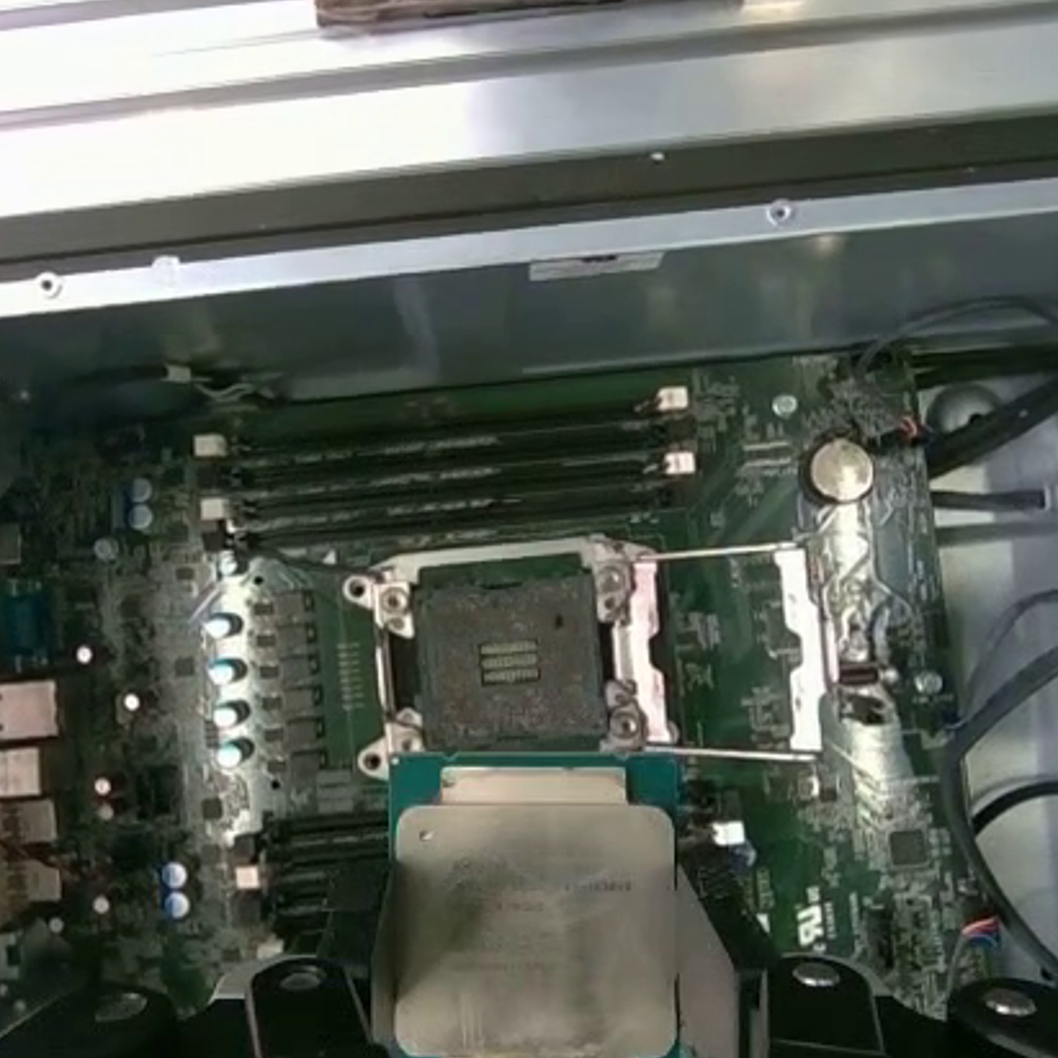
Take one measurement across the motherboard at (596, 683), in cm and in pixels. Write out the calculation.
Real span ≈ 29.7 cm
Edges: (1, 683), (948, 683)
Span in pixels = 948 - 1 = 947 px
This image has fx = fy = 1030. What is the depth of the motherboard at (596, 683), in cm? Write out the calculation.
Distance = focal length · real span / span in pixels = 1030 · 29.7 / 947 = 32.3 cm
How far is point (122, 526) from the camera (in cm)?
33.8
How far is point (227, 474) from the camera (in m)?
0.33
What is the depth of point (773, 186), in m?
0.19
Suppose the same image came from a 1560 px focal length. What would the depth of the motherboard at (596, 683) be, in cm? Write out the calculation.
Distance = focal length · real span / span in pixels = 1560 · 29.7 / 947 = 48.9 cm
